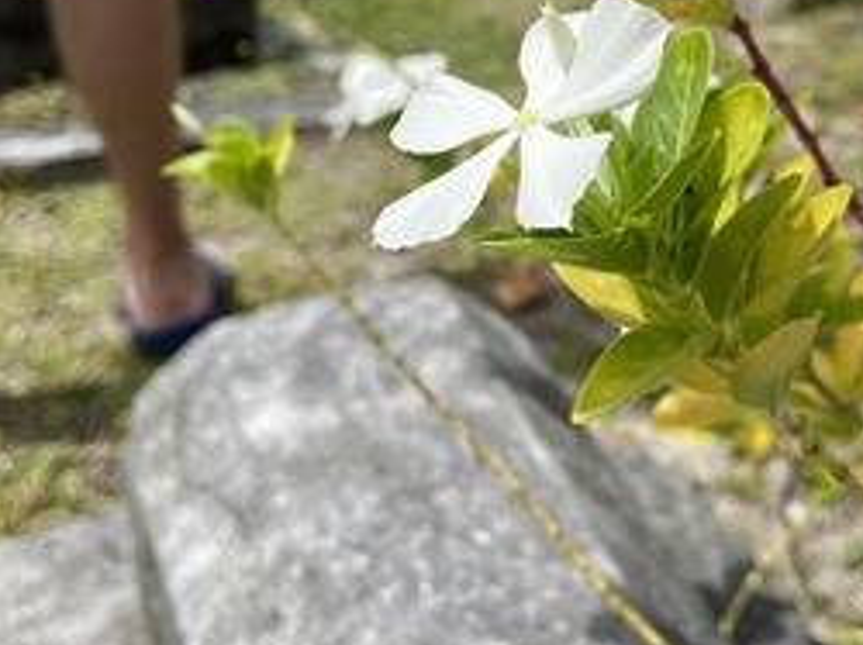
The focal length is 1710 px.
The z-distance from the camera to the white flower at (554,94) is 22.6cm.
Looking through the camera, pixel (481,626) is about 35.1cm away.
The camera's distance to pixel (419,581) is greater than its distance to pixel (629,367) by 11.9cm.
